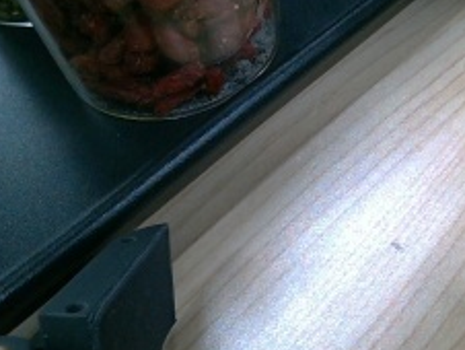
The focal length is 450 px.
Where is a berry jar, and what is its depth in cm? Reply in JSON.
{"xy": [157, 42], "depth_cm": 10.5}
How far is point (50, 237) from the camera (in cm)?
9.8
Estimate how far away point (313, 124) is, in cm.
13.6
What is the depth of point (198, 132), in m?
0.113
